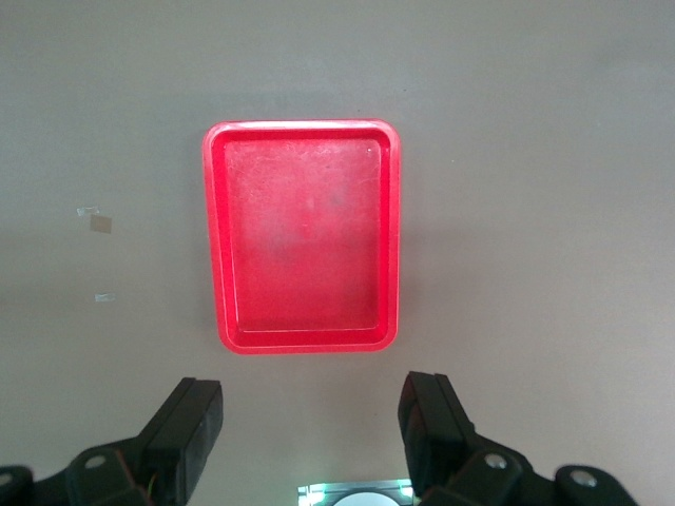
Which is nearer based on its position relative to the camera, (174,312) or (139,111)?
(139,111)

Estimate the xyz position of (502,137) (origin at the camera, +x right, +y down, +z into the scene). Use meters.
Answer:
(0.229, -0.165, 0.574)

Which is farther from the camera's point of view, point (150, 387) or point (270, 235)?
point (150, 387)

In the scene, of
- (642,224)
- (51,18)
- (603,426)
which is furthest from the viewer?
(603,426)

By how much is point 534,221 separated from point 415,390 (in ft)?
1.572

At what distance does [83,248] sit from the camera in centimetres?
59.8

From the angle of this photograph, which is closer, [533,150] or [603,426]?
[533,150]

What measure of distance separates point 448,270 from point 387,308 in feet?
0.359

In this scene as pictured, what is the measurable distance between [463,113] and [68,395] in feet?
2.460

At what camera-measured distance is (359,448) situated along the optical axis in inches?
27.04

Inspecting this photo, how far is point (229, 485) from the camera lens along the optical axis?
0.698m

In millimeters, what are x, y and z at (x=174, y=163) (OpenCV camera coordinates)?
(-234, -128, 574)

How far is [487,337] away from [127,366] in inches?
22.60

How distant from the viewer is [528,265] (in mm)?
618

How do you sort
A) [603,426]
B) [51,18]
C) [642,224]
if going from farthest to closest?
1. [603,426]
2. [642,224]
3. [51,18]

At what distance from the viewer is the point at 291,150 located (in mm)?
571

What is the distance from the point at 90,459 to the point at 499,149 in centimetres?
58.0

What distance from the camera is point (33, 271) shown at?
60.4 cm

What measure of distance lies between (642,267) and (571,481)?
2.028 ft

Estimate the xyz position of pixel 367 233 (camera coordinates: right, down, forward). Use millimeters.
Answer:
(40, -31, 601)

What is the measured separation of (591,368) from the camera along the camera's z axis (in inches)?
26.02

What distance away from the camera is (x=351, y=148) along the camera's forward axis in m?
0.572

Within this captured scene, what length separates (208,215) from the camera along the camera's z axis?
22.18 inches
